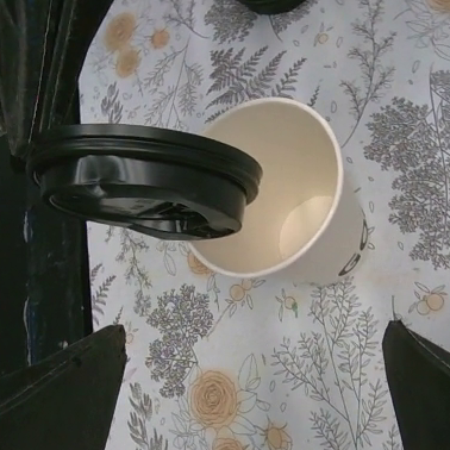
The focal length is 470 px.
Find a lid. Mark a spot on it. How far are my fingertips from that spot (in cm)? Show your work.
Where the fingertips would meet: at (254, 336), depth ≈ 14.9 cm
Lid: at (145, 176), depth ≈ 15.0 cm
Ahead = object depth − fingertip depth = 15.0 − 14.9 = 0.1 cm
Right of the fingertips ≈ -3.5 cm
Down from the fingertips ≈ -5.1 cm
Distance = √(ahead² + right² + down²) = √(0.1² + (-3.5)² + (-5.1)²) = 6.2 cm
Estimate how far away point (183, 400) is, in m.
0.343
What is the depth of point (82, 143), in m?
0.147
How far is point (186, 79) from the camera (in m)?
0.399
